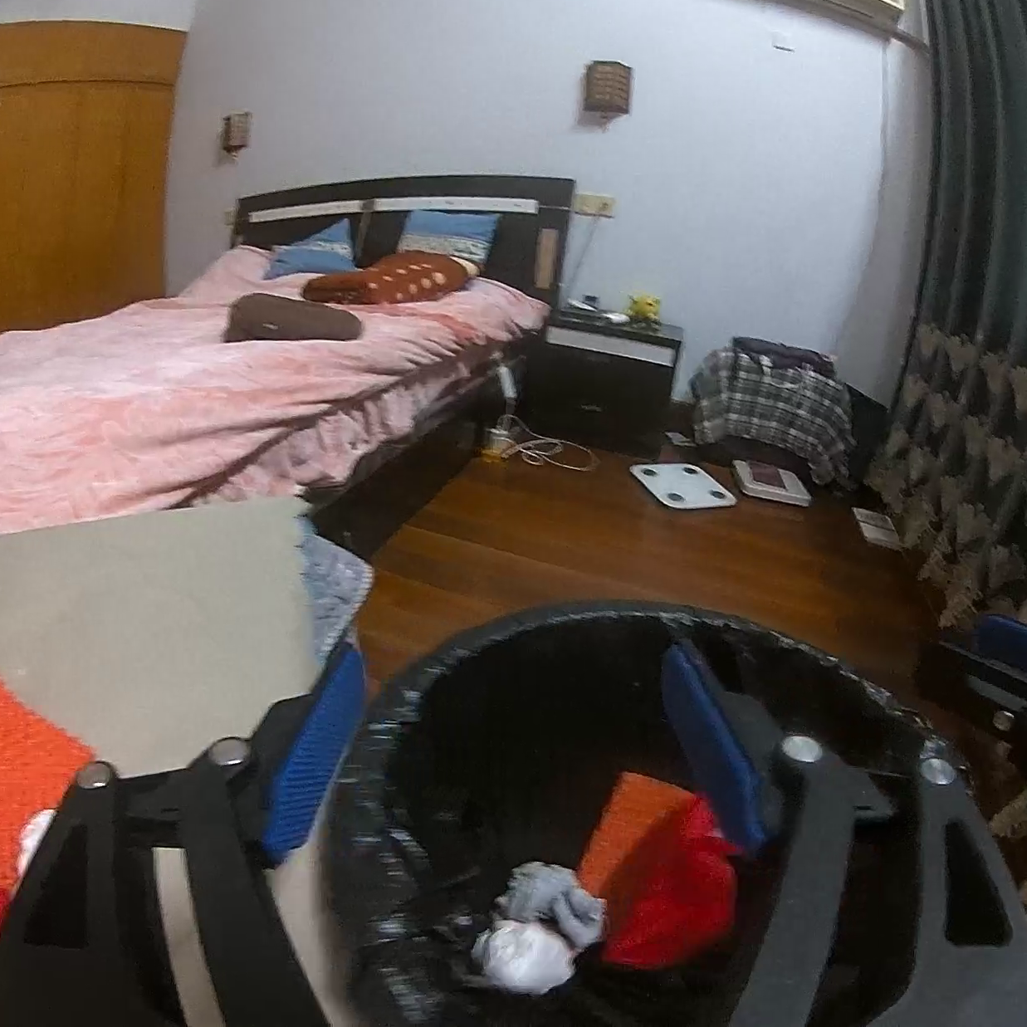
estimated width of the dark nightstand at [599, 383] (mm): 527
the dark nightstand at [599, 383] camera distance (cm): 176.6
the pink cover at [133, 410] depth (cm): 58.4
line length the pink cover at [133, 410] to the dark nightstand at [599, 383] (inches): 58.9
